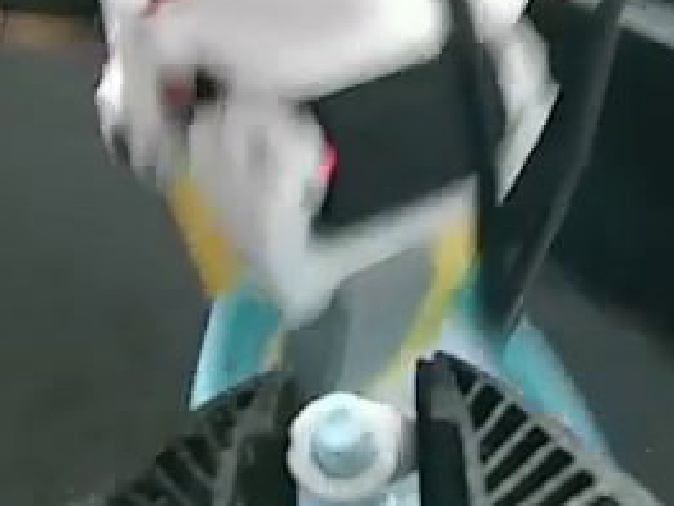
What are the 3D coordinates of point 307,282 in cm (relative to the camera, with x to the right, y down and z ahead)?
(-0.4, 0.4, 15.5)

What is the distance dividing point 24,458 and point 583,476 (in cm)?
28.3

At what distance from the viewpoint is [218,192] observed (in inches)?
6.04

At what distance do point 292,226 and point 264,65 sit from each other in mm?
21

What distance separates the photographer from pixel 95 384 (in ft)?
1.323

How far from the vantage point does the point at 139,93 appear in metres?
0.159

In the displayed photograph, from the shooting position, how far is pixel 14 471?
355 millimetres

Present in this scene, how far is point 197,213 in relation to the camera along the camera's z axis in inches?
6.40

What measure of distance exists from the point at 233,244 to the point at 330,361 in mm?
26

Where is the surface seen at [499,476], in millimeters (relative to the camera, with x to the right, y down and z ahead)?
(16, 22, 111)

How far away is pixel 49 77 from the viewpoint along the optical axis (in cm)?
64.3

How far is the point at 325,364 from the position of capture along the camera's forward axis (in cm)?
17.3

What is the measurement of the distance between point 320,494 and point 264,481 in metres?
0.011

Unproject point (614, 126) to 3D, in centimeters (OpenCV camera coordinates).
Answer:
(17.2, -7.8, 69.9)

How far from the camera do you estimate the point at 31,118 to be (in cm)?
58.7

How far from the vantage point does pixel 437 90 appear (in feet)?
0.489
